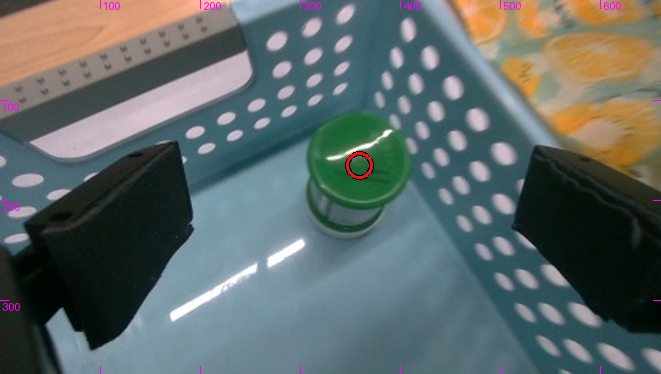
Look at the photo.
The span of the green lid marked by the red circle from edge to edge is 0.04 meters.
